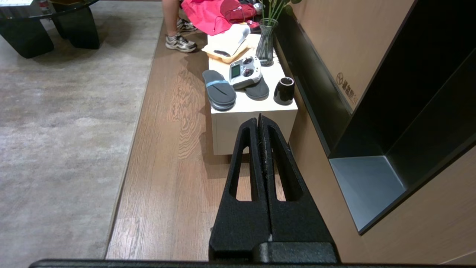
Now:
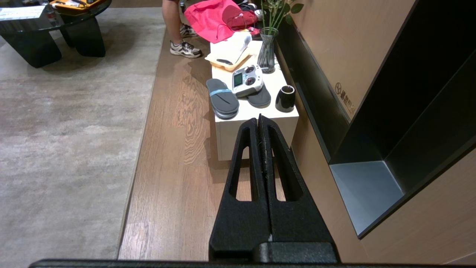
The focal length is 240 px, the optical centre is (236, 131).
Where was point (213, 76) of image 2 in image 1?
[210, 68]
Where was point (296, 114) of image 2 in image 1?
[295, 107]
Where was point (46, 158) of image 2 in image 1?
[33, 150]
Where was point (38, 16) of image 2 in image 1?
[28, 4]
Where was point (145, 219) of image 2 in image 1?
[136, 214]
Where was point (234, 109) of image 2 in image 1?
[231, 100]
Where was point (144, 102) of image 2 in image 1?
[138, 96]
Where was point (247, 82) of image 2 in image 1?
[244, 74]
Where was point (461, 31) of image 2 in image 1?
[471, 16]
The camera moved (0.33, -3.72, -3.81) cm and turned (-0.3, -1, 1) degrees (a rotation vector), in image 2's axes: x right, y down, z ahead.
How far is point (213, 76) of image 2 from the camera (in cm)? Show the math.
Same point in image 1: (210, 68)
Lens distortion: small
Without the rotation = (210, 68) rotated by (0.3, 1, -1) degrees = (213, 67)
Disparity in y = 67 - 76 = -9 px, too small to triangulate
Depth by eye ~ 125.8 cm
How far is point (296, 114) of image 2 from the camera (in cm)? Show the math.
Same point in image 1: (295, 107)
Lens distortion: small
Without the rotation = (295, 107) rotated by (0.3, 1, -1) degrees = (299, 105)
Disparity in y = 105 - 114 = -9 px, too small to triangulate
Depth by eye ~ 109.5 cm
